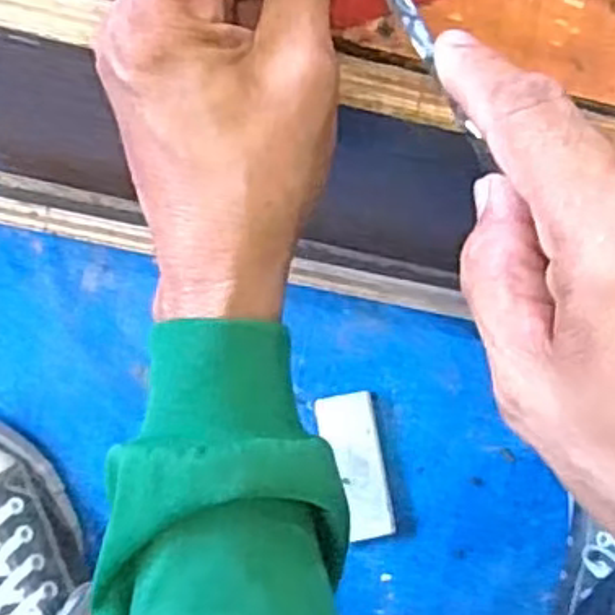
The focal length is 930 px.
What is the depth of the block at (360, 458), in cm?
67.5
